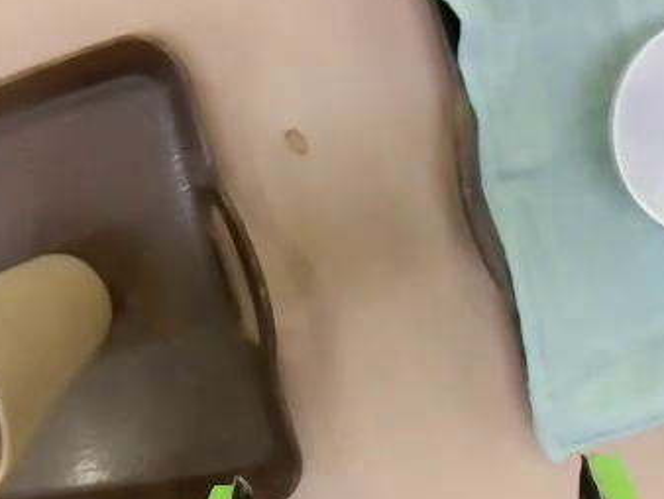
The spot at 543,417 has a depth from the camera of 0.388 meters.
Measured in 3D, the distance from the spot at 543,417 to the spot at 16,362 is 0.280 meters.
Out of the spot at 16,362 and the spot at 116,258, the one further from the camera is the spot at 116,258.
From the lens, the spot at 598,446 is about 0.426 meters away.
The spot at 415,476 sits 0.438 meters from the camera.
